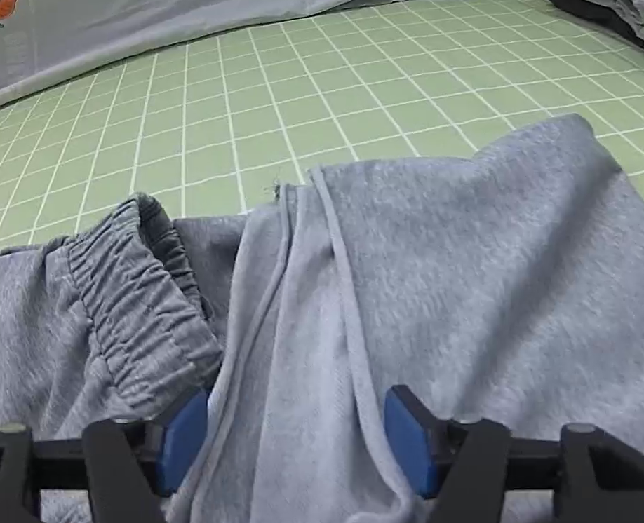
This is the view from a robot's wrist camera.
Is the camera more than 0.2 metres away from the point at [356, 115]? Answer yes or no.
Yes.
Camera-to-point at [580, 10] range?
0.492 metres.
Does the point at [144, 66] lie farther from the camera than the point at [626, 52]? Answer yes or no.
Yes.
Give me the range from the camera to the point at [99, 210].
0.328 metres.
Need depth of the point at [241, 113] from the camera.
0.404 metres.
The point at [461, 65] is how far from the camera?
0.422 metres.
